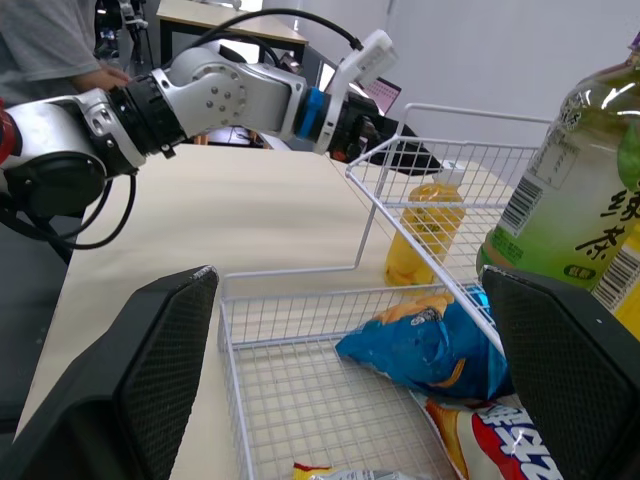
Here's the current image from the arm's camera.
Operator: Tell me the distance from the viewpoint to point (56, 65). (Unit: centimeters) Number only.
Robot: 94.7
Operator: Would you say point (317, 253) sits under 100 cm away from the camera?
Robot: yep
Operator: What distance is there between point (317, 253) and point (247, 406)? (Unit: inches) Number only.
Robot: 9.2
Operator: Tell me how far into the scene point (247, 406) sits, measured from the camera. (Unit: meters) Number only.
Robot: 0.336
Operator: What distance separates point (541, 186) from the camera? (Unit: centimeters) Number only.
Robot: 20.2
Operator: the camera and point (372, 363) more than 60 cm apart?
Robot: nope
